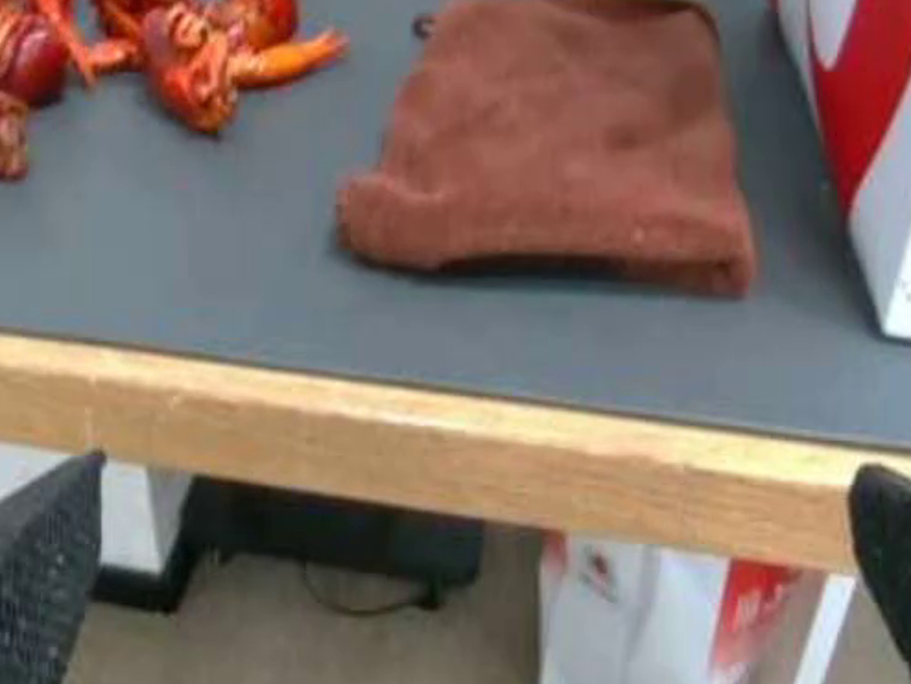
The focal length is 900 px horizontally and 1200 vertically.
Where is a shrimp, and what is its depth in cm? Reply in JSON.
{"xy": [26, 37], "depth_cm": 37.4}
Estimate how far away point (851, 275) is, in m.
0.290
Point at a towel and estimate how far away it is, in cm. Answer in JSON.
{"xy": [563, 146], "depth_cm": 30.6}
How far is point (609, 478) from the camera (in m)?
0.234
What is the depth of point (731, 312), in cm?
27.4
